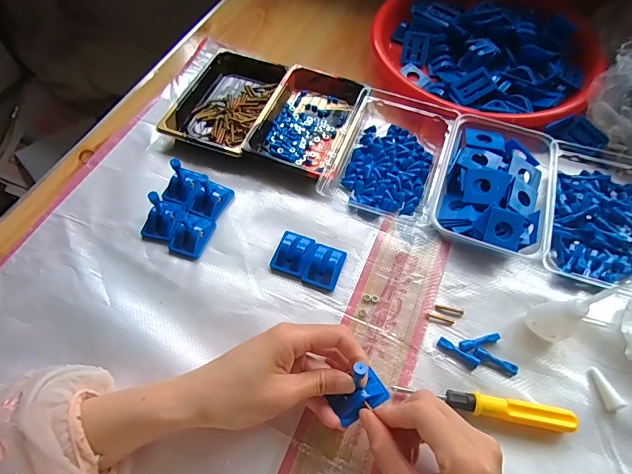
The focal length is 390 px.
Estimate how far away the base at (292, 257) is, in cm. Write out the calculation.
Endpoints: (300, 235), (284, 274)
True size: about 4.3 cm
Apparent size = sqrt((300 - 284)^2 + (274 - 235)^2) = 42 px
Depth = focal length * true size / apparent size = 390 * 4.3 / 42 = 39.9 cm
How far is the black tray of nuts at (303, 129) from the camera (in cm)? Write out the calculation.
Endpoints: (328, 73), (283, 164)
True size: about 12.2 cm
Apparent size = sqrt((328 - 283)^2 + (164 - 73)^2) = 102 px
Depth = focal length * true size / apparent size = 390 * 12.2 / 102 = 46.6 cm
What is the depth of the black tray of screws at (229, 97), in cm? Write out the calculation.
Endpoints: (244, 55), (194, 145)
True size: about 12.9 cm
Apparent size = sqrt((244 - 194)^2 + (145 - 55)^2) = 103 px
Depth = focal length * true size / apparent size = 390 * 12.9 / 103 = 48.8 cm
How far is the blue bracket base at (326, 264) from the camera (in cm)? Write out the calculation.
Endpoints: (331, 247), (316, 287)
True size: about 4.3 cm
Apparent size = sqrt((331 - 316)^2 + (287 - 247)^2) = 43 px
Depth = focal length * true size / apparent size = 390 * 4.3 / 43 = 39.0 cm
